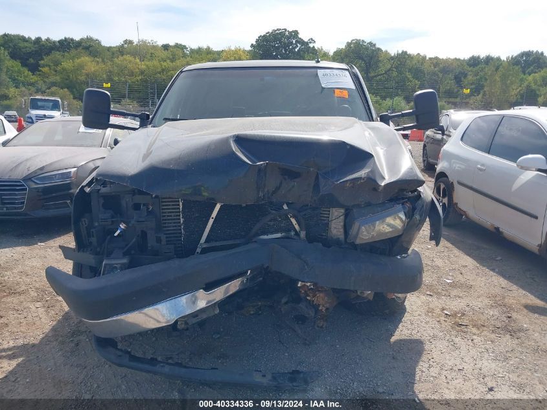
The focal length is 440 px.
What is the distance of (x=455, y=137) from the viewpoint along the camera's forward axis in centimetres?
644

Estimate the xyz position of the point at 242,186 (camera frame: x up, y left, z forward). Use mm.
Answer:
(103, 172, 2404)

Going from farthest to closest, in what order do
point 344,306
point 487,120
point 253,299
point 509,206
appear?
point 487,120, point 509,206, point 344,306, point 253,299

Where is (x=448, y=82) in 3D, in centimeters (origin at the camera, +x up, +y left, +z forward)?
(1170, -1674, 4211)

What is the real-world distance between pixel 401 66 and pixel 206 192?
1926 inches

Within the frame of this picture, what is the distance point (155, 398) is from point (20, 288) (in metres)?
2.38

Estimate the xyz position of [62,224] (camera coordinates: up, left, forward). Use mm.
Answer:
(-285, 3096, 6466)

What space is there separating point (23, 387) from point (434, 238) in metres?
2.88

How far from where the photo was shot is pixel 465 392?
2.77 meters

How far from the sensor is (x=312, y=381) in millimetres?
2547

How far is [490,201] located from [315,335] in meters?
3.12

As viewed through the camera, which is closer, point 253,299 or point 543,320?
point 253,299

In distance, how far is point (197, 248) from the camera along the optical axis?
2742 millimetres

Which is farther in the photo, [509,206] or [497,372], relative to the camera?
[509,206]

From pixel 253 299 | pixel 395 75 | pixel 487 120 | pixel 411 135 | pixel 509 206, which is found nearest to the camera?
pixel 253 299

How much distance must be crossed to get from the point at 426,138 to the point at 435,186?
520cm

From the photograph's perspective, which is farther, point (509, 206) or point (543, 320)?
point (509, 206)

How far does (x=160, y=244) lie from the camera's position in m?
2.71

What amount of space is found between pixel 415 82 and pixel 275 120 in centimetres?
4156

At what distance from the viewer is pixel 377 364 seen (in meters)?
3.05

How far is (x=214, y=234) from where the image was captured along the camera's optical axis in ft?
9.07

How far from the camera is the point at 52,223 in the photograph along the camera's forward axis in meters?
6.52

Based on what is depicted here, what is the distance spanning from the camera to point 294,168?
241 centimetres
